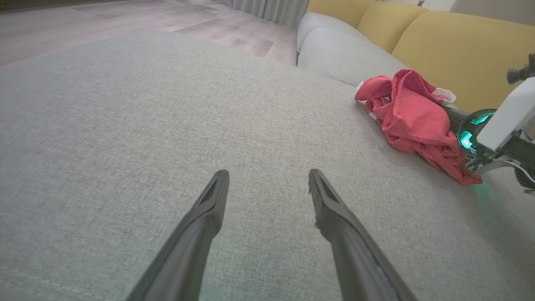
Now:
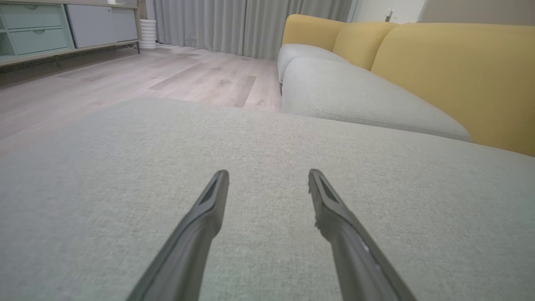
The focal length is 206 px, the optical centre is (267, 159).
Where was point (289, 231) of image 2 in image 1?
[295, 140]
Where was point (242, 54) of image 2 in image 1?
[262, 17]
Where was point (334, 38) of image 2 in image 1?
[361, 15]
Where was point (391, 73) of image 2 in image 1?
[410, 59]
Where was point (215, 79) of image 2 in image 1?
[231, 37]
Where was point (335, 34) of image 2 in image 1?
[363, 10]
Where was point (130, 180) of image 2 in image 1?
[167, 83]
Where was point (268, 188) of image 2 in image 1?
[282, 111]
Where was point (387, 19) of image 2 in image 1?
[419, 3]
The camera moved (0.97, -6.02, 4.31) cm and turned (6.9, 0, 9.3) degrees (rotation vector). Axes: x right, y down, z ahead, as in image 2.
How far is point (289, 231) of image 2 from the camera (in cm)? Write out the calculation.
In image 1: (295, 140)
Lens distortion: small
Without the rotation = (295, 140) rotated by (-6.9, 0, -9.3) degrees = (293, 161)
Disparity in y = 161 - 231 = -70 px
Pixels from centre = 161 - 159 = 2 px
Depth = (focal length * move down - pixels from centre * move ahead) / disparity = (206 * (-6.02) - 2 * 4.31) / (-70) = (-1240.12 - 8.62) / (-70) = -1248.74 / (-70) = 17.8 cm
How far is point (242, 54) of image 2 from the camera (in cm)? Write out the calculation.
In image 1: (262, 17)
Lens distortion: small
Without the rotation = (262, 17) rotated by (-6.9, 0, -9.3) degrees = (243, 53)
Disparity in x = 243 - 242 = 1 px, too small to triangulate
Estimated depth ≈ 335.7 cm
